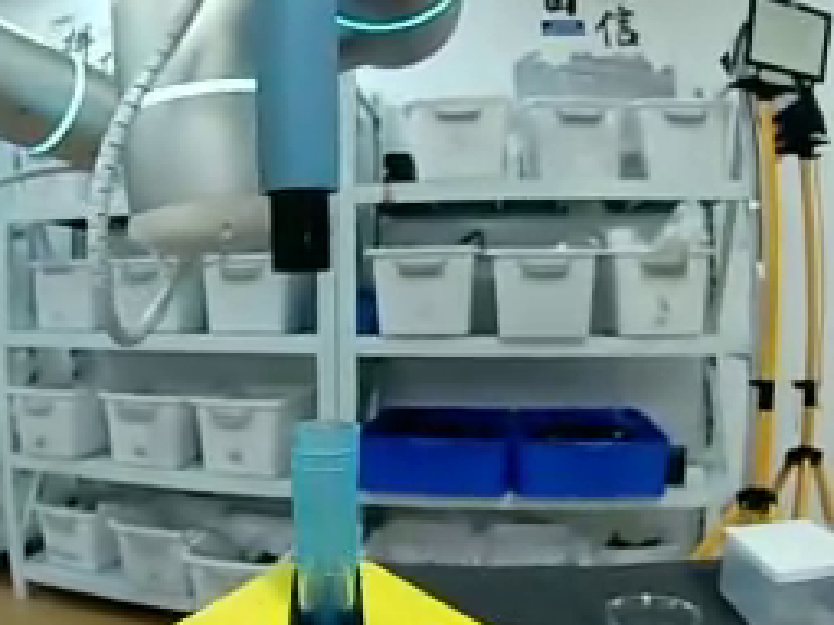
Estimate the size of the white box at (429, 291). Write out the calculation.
Real span: about 24.9 cm
Opposite edges: (377, 291), (472, 291)
Span in pixels = 472 - 377 = 95 px
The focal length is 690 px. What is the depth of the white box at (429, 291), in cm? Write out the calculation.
Distance = focal length * real span / span in pixels = 690 * 24.9 / 95 = 180.9 cm
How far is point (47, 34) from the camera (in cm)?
275.1
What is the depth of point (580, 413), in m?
2.205
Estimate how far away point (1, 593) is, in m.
2.184
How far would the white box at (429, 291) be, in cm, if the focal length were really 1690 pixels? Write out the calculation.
Distance = focal length * real span / span in pixels = 1690 * 24.9 / 95 = 443.0 cm
